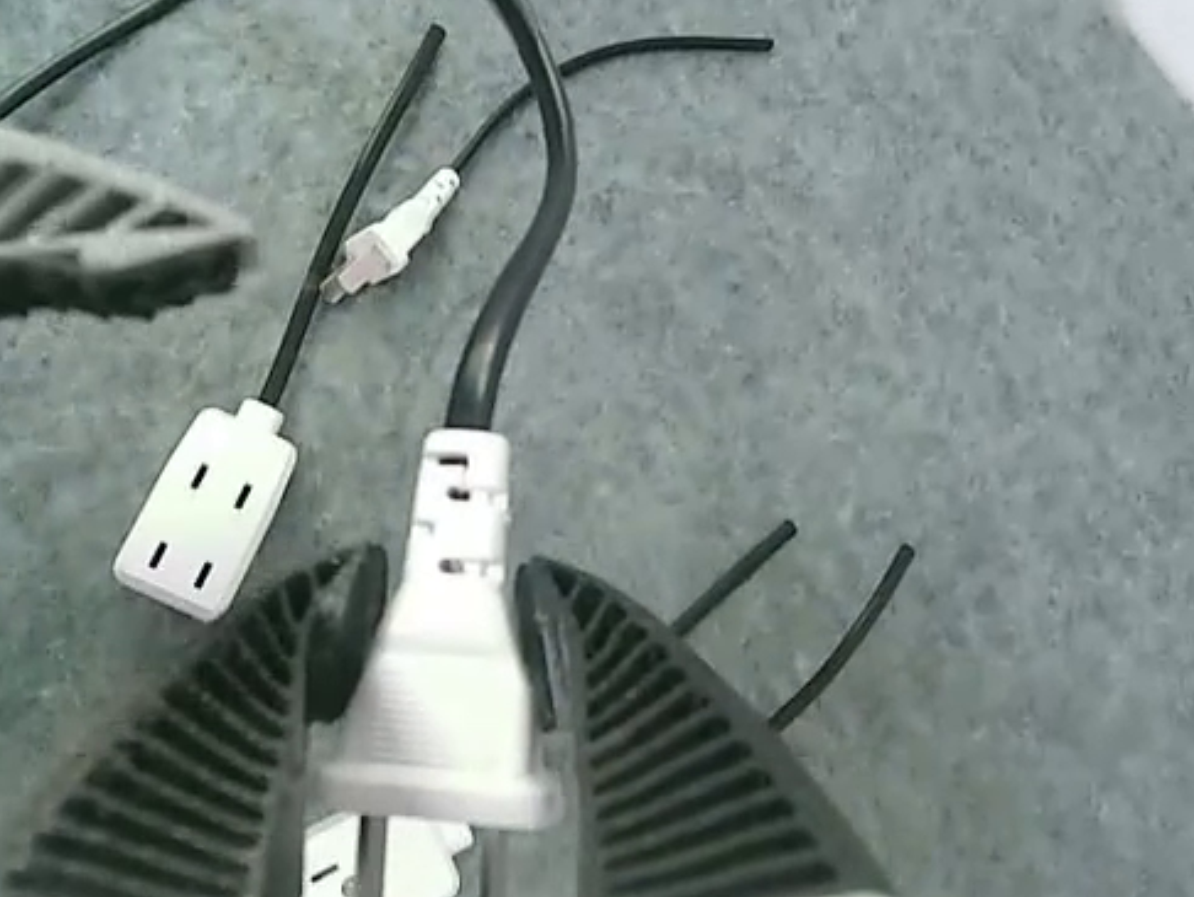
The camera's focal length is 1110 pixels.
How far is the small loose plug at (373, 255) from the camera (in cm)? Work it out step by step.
Actual size ≈ 4.6 cm
Opposite edges: (322, 294), (450, 198)
Size in the image = √((450 - 322)² + (294 - 198)²) = 160 px
Distance from the camera = focal length × actual size / size in the image = 1110 × 4.6 / 160 = 31.9 cm
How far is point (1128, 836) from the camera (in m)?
0.325
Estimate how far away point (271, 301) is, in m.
0.311
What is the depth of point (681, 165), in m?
0.346
